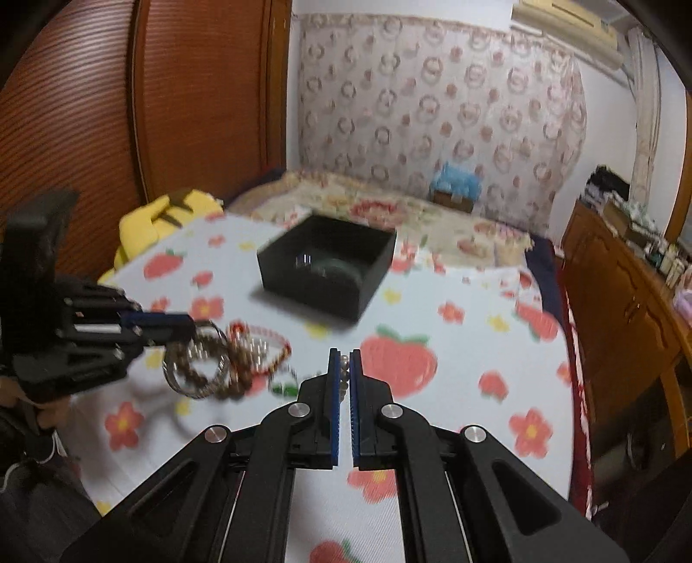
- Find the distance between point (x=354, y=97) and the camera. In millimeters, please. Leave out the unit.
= 1702
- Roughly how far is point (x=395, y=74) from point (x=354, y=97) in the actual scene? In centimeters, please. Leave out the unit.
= 39.5
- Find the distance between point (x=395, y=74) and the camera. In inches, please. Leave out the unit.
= 57.9
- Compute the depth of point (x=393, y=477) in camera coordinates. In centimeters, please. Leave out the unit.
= 16.9
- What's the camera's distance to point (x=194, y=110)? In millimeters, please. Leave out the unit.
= 751
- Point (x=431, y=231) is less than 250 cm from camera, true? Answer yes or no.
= yes
